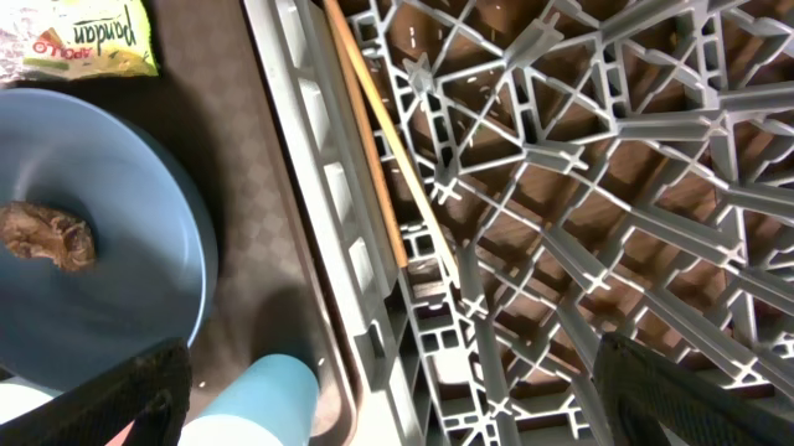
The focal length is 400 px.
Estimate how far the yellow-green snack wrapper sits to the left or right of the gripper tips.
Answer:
Left 214 mm.
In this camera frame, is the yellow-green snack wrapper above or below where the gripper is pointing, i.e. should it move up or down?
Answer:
Up.
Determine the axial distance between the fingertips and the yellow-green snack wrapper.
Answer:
About 215 mm.
